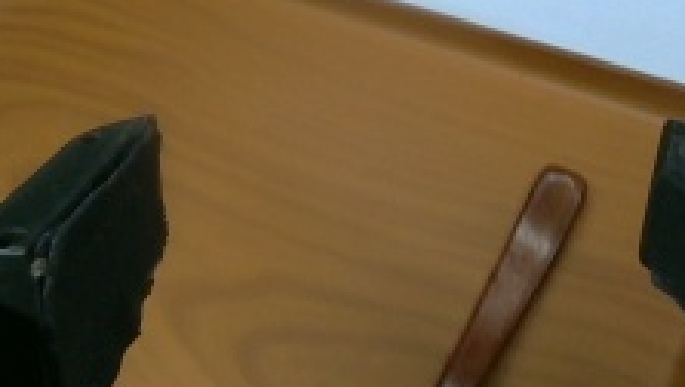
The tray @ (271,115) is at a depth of two hundred sixty-five millimetres.
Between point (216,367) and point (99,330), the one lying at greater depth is point (216,367).
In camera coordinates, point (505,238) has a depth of two hundred sixteen millimetres.
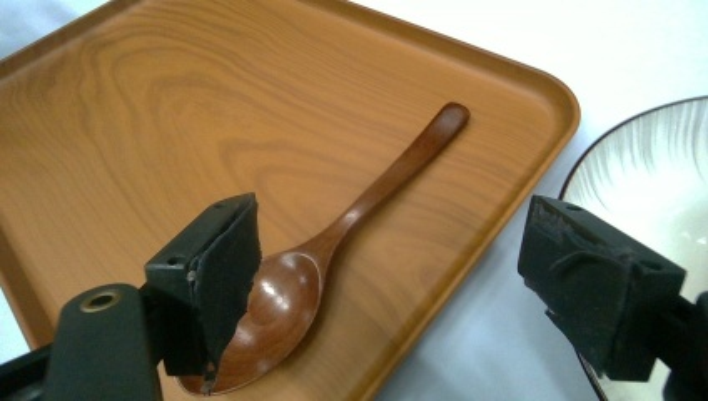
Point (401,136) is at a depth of two hundred three millimetres.
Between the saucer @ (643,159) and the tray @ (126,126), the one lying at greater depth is the tray.
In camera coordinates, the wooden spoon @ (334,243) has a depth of one hundred sixty-seven millimetres.
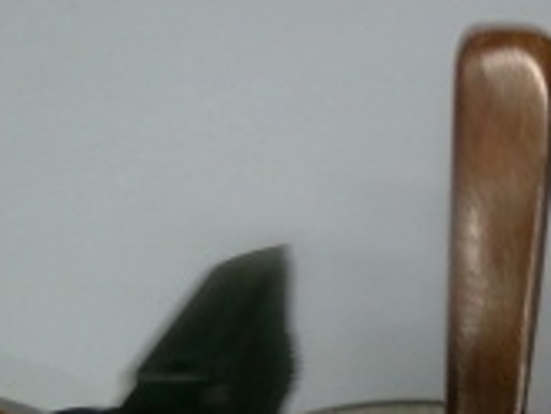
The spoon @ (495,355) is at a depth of sixty-nine millimetres.
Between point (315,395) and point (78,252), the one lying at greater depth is point (78,252).
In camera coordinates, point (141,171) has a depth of two hundred seventy millimetres.
